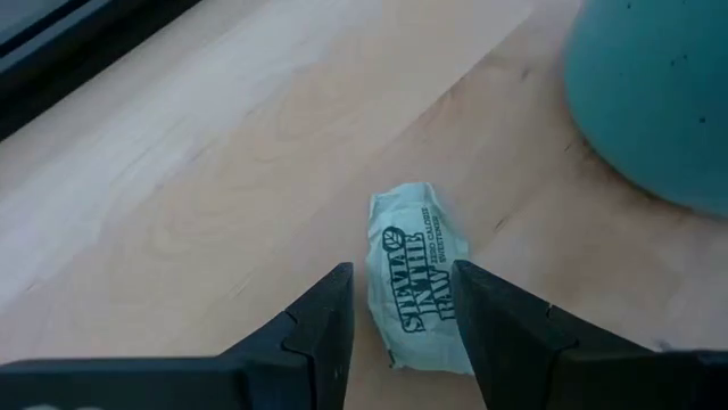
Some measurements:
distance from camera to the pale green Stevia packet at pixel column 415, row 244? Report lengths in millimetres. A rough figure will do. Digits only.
99
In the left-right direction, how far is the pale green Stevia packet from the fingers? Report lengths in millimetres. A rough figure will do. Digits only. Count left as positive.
-3
